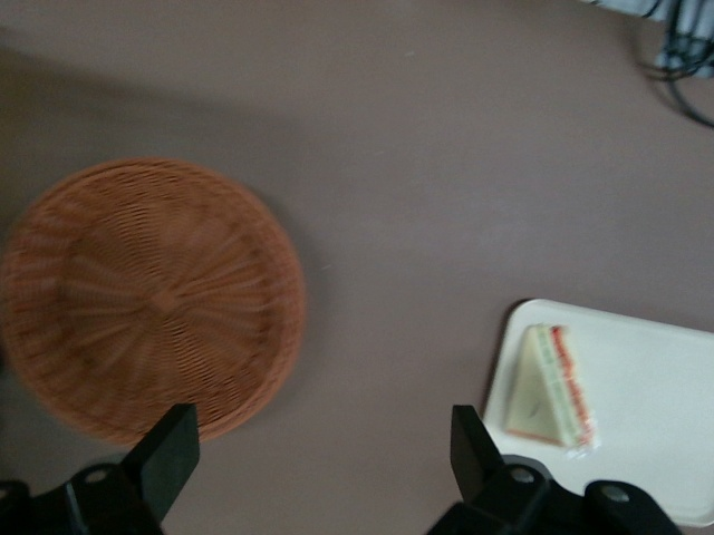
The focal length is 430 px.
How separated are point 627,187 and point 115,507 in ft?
1.96

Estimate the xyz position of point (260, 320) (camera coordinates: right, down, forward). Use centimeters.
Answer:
(-11.0, 5.2, 47.7)

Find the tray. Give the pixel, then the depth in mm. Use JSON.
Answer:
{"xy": [646, 414], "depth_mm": 570}

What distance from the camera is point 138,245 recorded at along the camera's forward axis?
0.46m

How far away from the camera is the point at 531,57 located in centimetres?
49.3

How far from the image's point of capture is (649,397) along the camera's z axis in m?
0.57

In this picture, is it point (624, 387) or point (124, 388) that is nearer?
point (124, 388)

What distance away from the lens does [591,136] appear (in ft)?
1.68

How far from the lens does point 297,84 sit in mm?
466

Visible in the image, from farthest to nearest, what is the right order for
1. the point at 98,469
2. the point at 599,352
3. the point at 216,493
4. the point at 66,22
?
the point at 599,352 > the point at 216,493 > the point at 66,22 > the point at 98,469

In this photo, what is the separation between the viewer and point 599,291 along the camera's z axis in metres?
0.54

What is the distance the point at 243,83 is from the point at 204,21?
0.234 feet

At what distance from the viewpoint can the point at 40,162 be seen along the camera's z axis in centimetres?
44.5

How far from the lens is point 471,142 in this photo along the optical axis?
0.50m

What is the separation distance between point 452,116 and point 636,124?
0.23m

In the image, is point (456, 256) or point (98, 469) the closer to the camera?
point (98, 469)

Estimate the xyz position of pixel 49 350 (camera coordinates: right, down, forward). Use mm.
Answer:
(-317, 79, 439)

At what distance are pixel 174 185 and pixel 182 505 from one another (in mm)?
372
